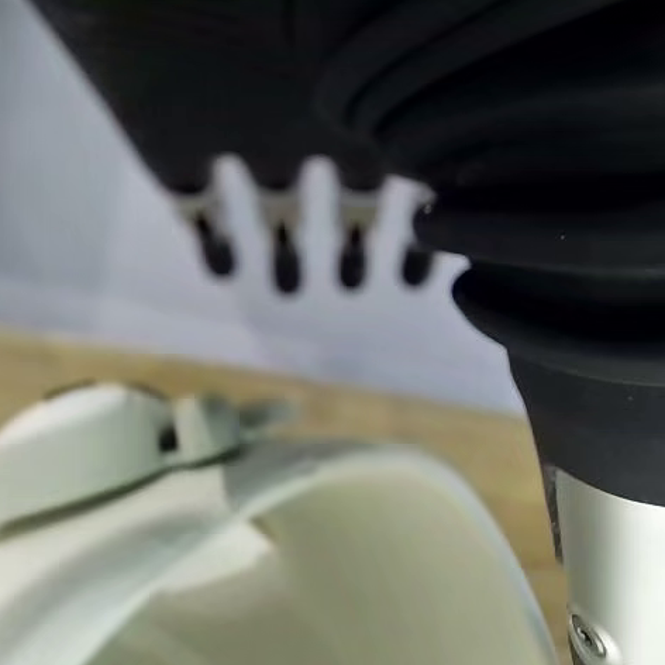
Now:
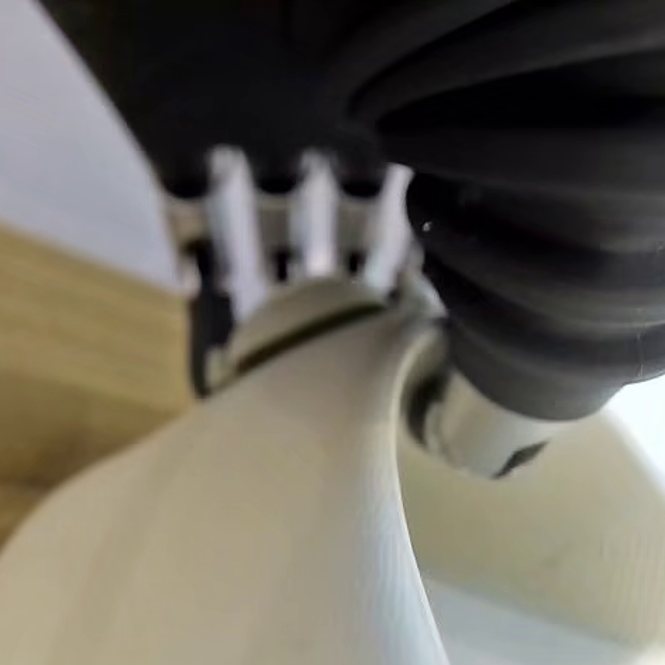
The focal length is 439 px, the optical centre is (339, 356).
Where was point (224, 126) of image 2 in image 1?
on the gripper
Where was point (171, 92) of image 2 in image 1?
on the gripper
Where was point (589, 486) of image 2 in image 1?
out of view
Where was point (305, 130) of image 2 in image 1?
on the gripper
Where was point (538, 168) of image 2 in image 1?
on the gripper
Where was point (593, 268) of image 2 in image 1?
on the gripper
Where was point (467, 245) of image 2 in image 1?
on the gripper
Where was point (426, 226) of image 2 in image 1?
on the gripper
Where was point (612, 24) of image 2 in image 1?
on the gripper
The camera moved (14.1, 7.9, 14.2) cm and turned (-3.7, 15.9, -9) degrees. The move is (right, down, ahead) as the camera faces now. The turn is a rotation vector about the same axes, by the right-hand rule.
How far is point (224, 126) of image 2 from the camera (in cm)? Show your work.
In image 1: it moves with the camera, so can't triangulate
Depth by eye ≈ 9.1 cm
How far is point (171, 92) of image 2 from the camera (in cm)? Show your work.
In image 1: it moves with the camera, so can't triangulate
Depth by eye ≈ 8.2 cm
